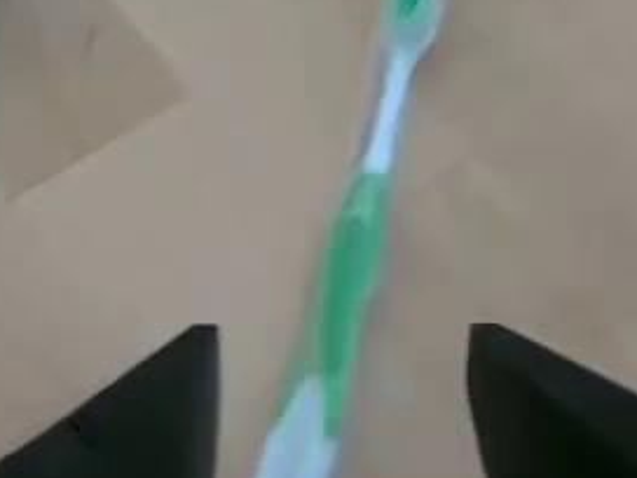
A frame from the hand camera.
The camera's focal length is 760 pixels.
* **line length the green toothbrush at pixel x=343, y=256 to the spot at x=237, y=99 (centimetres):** 5
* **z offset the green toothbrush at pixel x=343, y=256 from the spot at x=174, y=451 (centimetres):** 9
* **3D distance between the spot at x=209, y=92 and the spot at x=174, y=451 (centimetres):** 12
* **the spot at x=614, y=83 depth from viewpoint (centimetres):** 20
